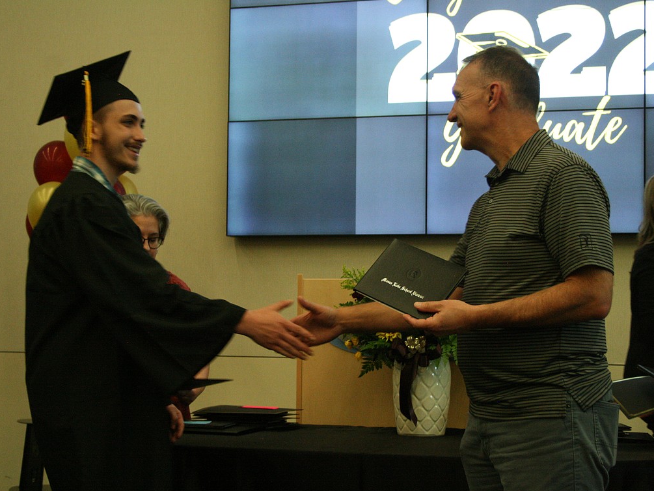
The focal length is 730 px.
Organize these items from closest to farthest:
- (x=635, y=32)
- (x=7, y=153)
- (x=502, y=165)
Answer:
(x=502, y=165)
(x=635, y=32)
(x=7, y=153)

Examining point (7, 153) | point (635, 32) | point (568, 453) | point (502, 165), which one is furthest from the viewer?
point (7, 153)

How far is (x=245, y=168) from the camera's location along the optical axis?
13.6 feet

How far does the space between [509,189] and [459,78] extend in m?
0.35

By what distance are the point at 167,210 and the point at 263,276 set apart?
711mm

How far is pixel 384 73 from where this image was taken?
13.2ft

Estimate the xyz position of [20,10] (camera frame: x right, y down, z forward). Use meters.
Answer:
(-1.89, -1.44, 4.52)

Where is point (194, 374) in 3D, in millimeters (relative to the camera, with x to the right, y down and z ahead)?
(-296, 286, 1633)

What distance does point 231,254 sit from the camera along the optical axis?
4.25m

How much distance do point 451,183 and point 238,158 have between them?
3.95 ft

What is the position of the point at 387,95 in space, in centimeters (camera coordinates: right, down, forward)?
(33, -83, 402)

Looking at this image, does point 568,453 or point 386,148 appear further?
point 386,148

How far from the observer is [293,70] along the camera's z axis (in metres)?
4.11

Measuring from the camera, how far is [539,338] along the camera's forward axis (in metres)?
1.53

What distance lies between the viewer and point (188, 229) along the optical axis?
431 cm

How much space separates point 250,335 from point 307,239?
245cm

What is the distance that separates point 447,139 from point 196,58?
156 centimetres

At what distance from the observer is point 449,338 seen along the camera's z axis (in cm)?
221

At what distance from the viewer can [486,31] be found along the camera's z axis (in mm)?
3943

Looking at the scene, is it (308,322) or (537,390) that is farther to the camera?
(308,322)

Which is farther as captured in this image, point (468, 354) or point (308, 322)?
point (308, 322)

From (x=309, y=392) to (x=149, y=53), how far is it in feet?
8.79

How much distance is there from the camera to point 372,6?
13.3 feet
